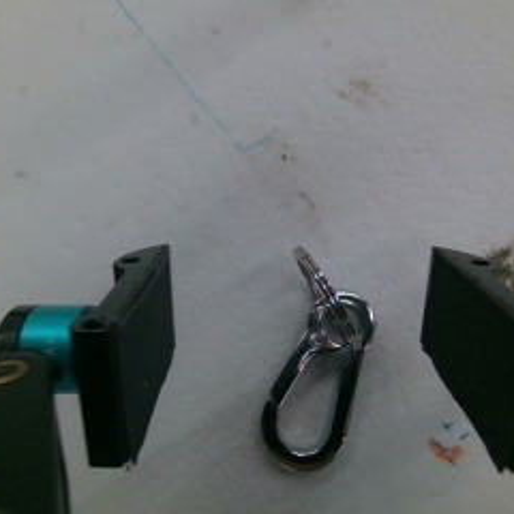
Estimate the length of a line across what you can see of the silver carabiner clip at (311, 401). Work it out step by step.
Real size ≈ 5.0 cm
Edges: (289, 468), (347, 293)
Size in the image = √((347 - 289)² + (468 - 293)²) = 184 px
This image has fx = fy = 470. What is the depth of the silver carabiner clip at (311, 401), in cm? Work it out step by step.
Depth = focal length · real size / size in the image = 470 · 5.0 / 184 = 12.8 cm
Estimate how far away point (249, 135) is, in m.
0.149
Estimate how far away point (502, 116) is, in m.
0.146
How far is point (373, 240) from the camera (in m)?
0.138
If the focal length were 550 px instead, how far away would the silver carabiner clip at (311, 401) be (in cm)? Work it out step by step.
Depth = focal length · real size / size in the image = 550 · 5.0 / 184 = 14.9 cm
